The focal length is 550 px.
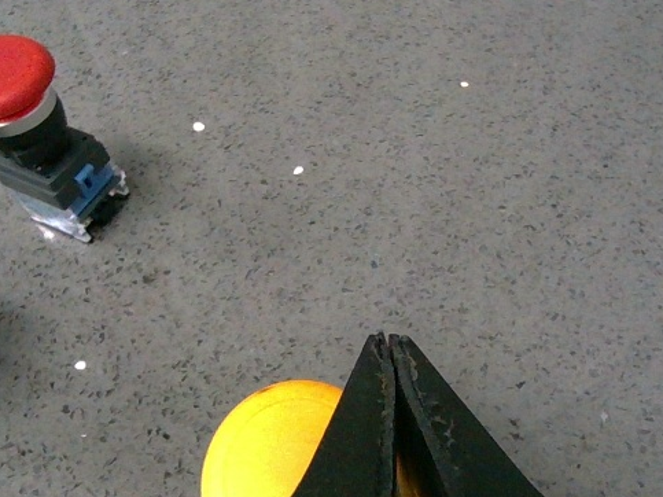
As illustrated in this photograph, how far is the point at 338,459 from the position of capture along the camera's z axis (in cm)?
6.9

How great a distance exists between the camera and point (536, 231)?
0.233m

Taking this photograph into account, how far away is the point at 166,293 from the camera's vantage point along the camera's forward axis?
0.218m

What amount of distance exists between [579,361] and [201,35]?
0.252m

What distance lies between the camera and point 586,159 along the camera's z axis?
25.3cm

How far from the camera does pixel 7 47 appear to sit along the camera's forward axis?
17.6 centimetres

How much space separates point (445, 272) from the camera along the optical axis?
22.2 centimetres

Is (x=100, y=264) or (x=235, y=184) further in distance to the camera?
(x=235, y=184)

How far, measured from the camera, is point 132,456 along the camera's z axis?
186 millimetres

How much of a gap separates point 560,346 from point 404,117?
12.9 centimetres

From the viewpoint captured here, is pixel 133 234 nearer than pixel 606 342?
No

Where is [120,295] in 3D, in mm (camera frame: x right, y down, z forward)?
(-84, 19, 217)

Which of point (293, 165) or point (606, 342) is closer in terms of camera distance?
point (606, 342)

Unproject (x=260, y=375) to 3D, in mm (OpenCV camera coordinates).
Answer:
(-26, 46, 200)

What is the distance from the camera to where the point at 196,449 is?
187 mm

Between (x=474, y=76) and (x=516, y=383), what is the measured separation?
16.3cm

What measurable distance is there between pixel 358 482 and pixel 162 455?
0.462 feet

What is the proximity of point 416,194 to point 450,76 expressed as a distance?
0.268ft

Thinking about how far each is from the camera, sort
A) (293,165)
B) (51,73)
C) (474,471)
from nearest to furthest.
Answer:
(474,471) → (51,73) → (293,165)

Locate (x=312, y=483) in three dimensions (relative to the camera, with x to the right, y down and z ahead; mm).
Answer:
(-2, 28, 66)

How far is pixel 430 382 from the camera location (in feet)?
0.274

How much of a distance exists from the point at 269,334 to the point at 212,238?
0.051 meters

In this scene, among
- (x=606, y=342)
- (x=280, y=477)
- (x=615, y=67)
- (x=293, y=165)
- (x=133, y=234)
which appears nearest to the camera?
(x=280, y=477)
